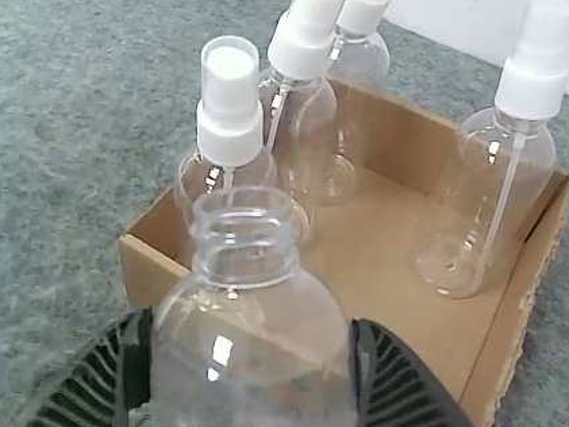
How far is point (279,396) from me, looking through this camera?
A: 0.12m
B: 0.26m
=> A
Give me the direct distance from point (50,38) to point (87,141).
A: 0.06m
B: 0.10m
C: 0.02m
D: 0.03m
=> B
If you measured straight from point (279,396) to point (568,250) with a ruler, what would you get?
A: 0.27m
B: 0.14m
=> A
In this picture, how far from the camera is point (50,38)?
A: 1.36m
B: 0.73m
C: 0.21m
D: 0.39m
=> D
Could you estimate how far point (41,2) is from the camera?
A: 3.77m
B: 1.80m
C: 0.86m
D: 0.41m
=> D
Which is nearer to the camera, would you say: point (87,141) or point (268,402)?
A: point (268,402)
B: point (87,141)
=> A
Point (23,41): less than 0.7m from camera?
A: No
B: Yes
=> B
